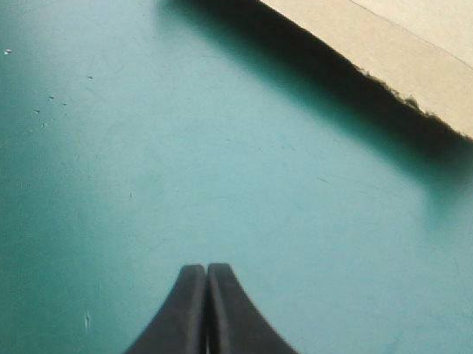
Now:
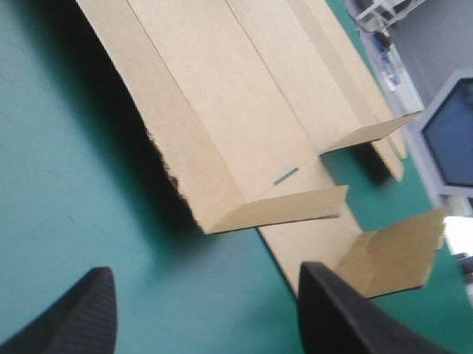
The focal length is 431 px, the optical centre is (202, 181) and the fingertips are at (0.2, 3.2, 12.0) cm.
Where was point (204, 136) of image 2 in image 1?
[422, 44]
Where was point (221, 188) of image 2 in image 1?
[471, 87]
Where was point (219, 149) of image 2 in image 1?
[447, 49]
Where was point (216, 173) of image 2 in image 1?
[457, 75]
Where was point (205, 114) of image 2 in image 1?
[412, 22]
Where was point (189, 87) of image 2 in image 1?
[382, 5]
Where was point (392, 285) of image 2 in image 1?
out of view
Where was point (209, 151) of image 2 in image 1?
[436, 56]
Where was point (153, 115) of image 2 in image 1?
[356, 50]
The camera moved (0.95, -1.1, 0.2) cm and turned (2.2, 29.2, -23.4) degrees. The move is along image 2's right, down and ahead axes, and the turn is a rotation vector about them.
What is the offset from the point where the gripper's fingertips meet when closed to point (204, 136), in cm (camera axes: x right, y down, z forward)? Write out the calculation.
In image 1: (422, 44)
Lens distortion: small, but the shift is too small to rely on once the turn is undone
Depth by eye ≈ 33.1 cm
Right of the camera = (x - centre x) · depth / focal length = (204 - 202) · 33.1 / 431 = 0.2 cm
Down from the camera = (y - centre y) · depth / focal length = (136 - 181) · 33.1 / 431 = -3.5 cm
Offset = (right, down, depth) - fingertips = (0.2, -3.5, 33.1) - (0.2, 3.2, 12.0) = (0.0, -6.7, 21.1) cm
Between the fingers? no
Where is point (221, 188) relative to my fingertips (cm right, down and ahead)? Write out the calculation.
In image 1: (471, 87)
Lens distortion: small, but the shift is too small to rely on once the turn is undone
Depth by eye ≈ 31.5 cm
Right of the camera = (x - centre x) · depth / focal length = (221 - 202) · 31.5 / 431 = 1.4 cm
Down from the camera = (y - centre y) · depth / focal length = (188 - 181) · 31.5 / 431 = 0.5 cm
Offset = (right, down, depth) - fingertips = (1.4, 0.5, 31.5) - (0.2, 3.2, 12.0) = (1.2, -2.7, 19.5) cm
Between the fingers? no
